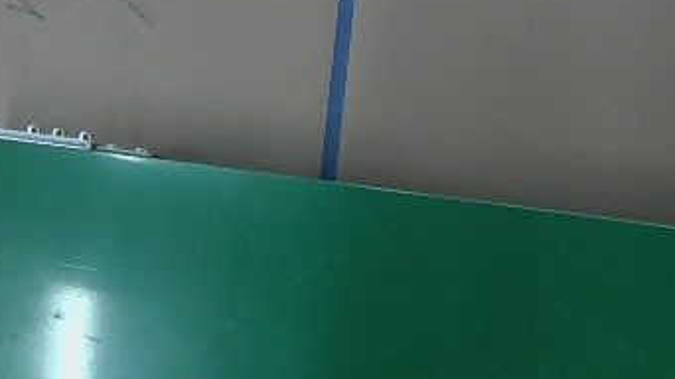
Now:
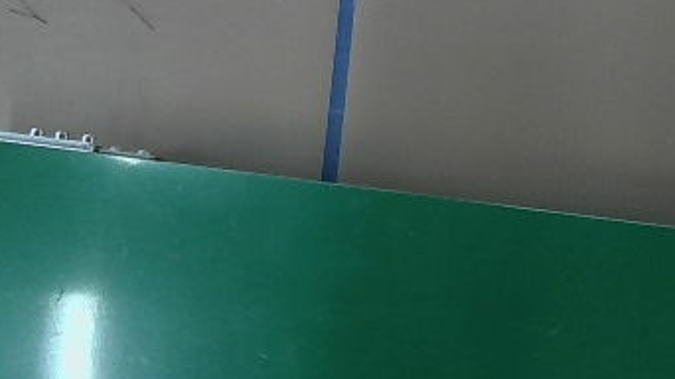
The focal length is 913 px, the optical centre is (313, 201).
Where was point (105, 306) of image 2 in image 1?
[103, 305]
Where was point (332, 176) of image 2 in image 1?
[331, 175]
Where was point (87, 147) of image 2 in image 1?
[85, 144]
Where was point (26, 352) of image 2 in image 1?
[23, 351]
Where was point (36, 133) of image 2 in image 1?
[33, 130]
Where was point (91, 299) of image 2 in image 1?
[88, 297]
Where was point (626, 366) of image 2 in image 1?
[626, 366]
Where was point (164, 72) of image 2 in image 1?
[163, 69]
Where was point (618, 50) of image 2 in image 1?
[620, 48]
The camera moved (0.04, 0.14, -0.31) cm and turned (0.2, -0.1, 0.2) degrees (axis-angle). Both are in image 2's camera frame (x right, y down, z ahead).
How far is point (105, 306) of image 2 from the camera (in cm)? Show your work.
Same point in image 1: (103, 305)
Lens distortion: small
Corrected for the turn = (103, 305) rotated by (-0.2, 0.1, -0.2) degrees = (105, 309)
Shift in y = 309 - 306 = 3 px, too small to triangulate
Estimated depth ≈ 50.3 cm
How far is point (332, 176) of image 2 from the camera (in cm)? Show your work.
Same point in image 1: (331, 175)
Lens distortion: small
Corrected for the turn = (331, 175) rotated by (-0.2, 0.1, -0.2) degrees = (333, 178)
Shift in y = 178 - 176 = 2 px, too small to triangulate
Estimated depth ≈ 57.5 cm
